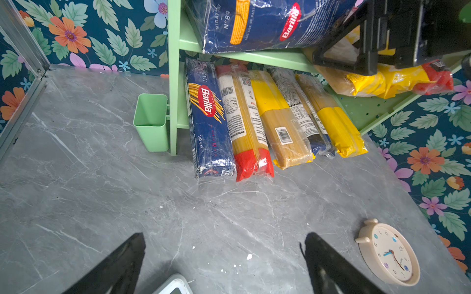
**Question:** Placing a thin print of this photo face up on a lightbox and looking down, which side would the cream alarm clock appear on: right or left?
**Answer:** right

**Question:** Mirror this picture across its horizontal midline: is the cream alarm clock now left or right of centre?
**Answer:** right

